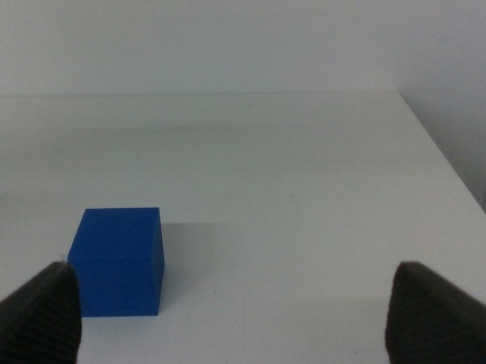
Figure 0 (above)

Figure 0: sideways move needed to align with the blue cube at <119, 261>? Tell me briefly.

For the blue cube at <119, 261>: 5.5 centimetres left.

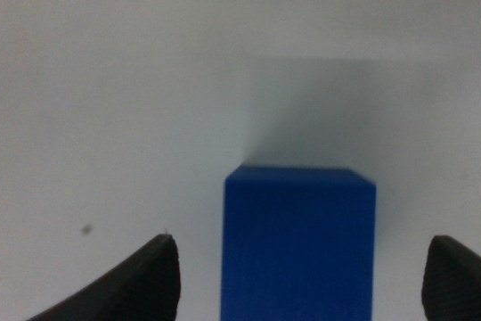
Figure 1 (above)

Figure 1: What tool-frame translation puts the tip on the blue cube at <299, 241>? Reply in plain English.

0.1 centimetres right, 0.5 centimetres up and 0.8 centimetres forward in the hand's frame.

